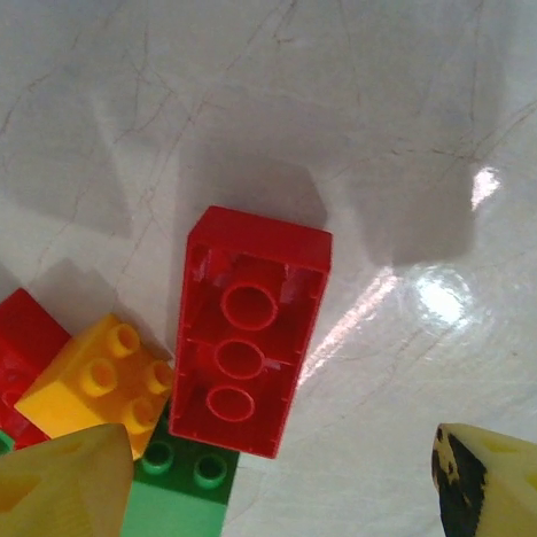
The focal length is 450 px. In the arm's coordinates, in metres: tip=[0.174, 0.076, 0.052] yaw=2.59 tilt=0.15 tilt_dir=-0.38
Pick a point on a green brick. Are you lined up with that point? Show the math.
Green brick: at (183, 476)
Spot straight below the gripper: (293, 374)
Error right in the image ≈ -0.032 m
Error up in the image ≈ -0.038 m
Image right, in the arm's axes = (cos(yaw), sin(yaw)) = (cos(2.59), sin(2.59)) = (-0.852, 0.524)
Image up, in the arm's axes = (-sin(yaw), cos(yaw)) = (-0.524, -0.852)
Move = error right × image right + error up × image up = -0.032 × (-0.852, 0.524) + (-0.038) × (-0.524, -0.852) = (0.047, 0.016) m
Target = tip + move = (0.174, 0.076) + (0.047, 0.016) = (0.221, 0.092) m
Distance to move = √(0.047² + 0.016²) = 0.050 m
Lined up (within 0.02 m)? 0.050 ≥ 0.02, so no
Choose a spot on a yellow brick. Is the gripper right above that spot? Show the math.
Yellow brick: at (103, 379)
Spot straight below the gripper: (293, 374)
Error right in the image ≈ -0.053 m
Error up in the image ≈ -0.008 m
Image right, in the arm's axes = (cos(yaw), sin(yaw)) = (cos(2.59), sin(2.59)) = (-0.852, 0.524)
Image up, in the arm's axes = (-sin(yaw), cos(yaw)) = (-0.524, -0.852)
Move = error right × image right + error up × image up = -0.053 × (-0.852, 0.524) + (-0.008) × (-0.524, -0.852) = (0.049, -0.021) m
Target = tip + move = (0.174, 0.076) + (0.049, -0.021) = (0.223, 0.055) m
Distance to move = √(0.049² + (-0.021)²) = 0.053 m
Lined up (within 0.02 m)? 0.053 ≥ 0.02, so no
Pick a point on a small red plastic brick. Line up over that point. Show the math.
Small red plastic brick: at (257, 270)
Spot straight below the gripper: (293, 374)
Error right in the image ≈ -0.009 m
Error up in the image ≈ 0.028 m
Image right, in the arm's axes = (cos(yaw), sin(yaw)) = (cos(2.59), sin(2.59)) = (-0.852, 0.524)
Image up, in the arm's axes = (-sin(yaw), cos(yaw)) = (-0.524, -0.852)
Move = error right × image right + error up × image up = -0.009 × (-0.852, 0.524) + 0.028 × (-0.524, -0.852) = (-0.007, -0.029) m
Target = tip + move = (0.174, 0.076) + (-0.007, -0.029) = (0.167, 0.047) m
Distance to move = √((-0.007)² + (-0.029)²) = 0.030 m
Lined up before the move (within 0.02 m)? 0.030 ≥ 0.02, so no
